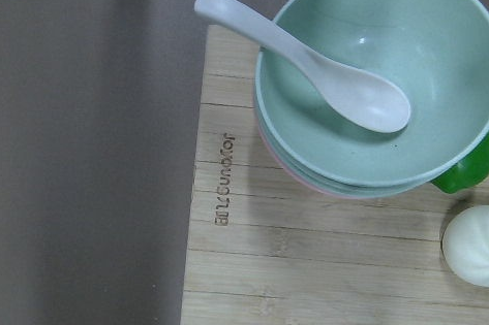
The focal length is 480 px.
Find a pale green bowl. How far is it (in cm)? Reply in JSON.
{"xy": [394, 20], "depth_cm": 30.6}
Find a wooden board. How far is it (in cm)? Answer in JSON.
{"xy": [305, 267], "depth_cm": 36.7}
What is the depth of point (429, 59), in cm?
30.6
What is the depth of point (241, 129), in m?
0.37
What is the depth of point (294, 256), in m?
0.37
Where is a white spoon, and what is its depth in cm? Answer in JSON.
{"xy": [367, 99], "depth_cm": 30.9}
